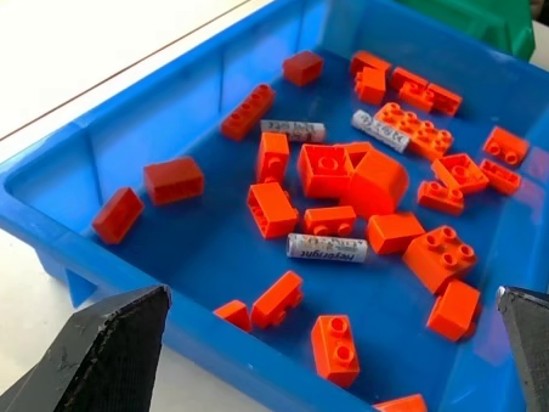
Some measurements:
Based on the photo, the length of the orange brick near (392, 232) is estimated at 3.3 centimeters.
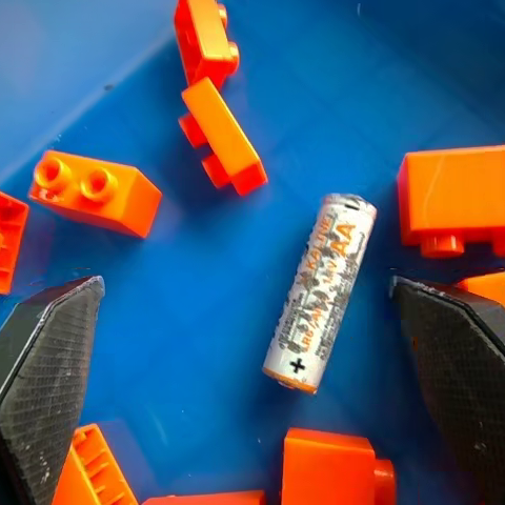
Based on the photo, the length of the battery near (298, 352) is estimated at 4.8 centimeters.
